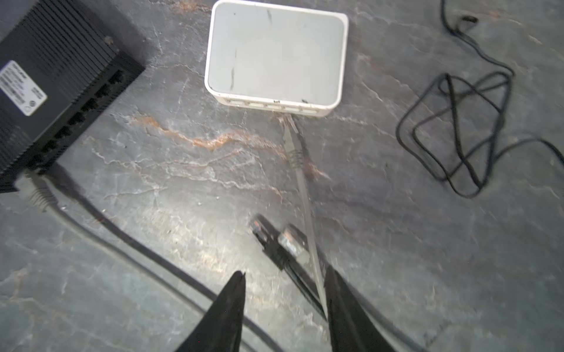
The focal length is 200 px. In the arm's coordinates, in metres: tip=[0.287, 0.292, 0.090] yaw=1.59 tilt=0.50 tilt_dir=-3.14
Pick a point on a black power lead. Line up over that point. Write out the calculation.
Black power lead: pixel (496, 79)
Where the gripper would land: (282, 237)
Offset right in the picture: about 0.190 m
Offset up in the picture: about 0.126 m
Picture right, in the arm's axes = (cos(yaw), sin(yaw)) = (cos(1.59), sin(1.59)) = (-0.019, 1.000)
Picture up, in the arm's axes = (-sin(yaw), cos(yaw)) = (-1.000, -0.019)
Move = offset right * picture right + offset up * picture up = 0.190 * (-0.019, 1.000) + 0.126 * (-1.000, -0.019) = (-0.130, 0.188) m
New position = tip + move = (0.287, 0.292) + (-0.130, 0.188) = (0.157, 0.480) m
Distance to move = sqrt((-0.130)^2 + 0.188^2) = 0.229 m
Lined up already (within 0.02 m)? 0.229 >= 0.02, so no
